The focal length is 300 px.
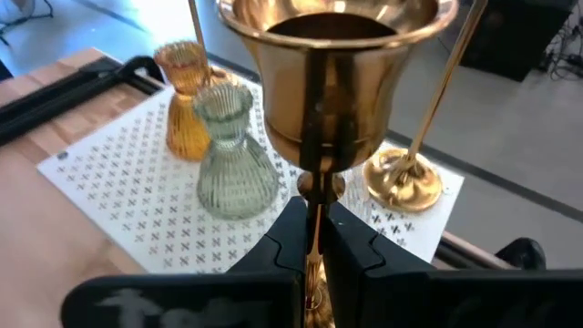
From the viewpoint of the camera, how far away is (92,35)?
8.174 feet

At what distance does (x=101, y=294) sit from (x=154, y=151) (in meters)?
0.269

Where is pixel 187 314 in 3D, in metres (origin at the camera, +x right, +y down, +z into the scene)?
(-0.012, 0.018, 0.034)

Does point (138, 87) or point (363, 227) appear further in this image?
point (138, 87)

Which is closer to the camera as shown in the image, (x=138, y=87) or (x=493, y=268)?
(x=493, y=268)

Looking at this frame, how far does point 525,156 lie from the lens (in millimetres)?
1571

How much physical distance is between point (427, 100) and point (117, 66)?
1800 mm

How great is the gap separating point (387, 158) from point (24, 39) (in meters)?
3.340

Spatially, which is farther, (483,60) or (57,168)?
(483,60)

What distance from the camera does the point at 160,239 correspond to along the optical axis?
221 millimetres

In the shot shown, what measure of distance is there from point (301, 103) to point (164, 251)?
0.627ft

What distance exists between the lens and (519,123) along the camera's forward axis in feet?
5.699

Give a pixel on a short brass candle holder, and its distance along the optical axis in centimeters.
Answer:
(339, 77), 6.1 centimeters

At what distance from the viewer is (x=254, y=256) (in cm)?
6.4

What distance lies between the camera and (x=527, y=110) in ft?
5.941

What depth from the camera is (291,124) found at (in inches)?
2.82

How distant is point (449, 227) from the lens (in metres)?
1.301

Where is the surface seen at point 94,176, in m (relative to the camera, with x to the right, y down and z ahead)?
(-0.172, 0.012, 0.258)
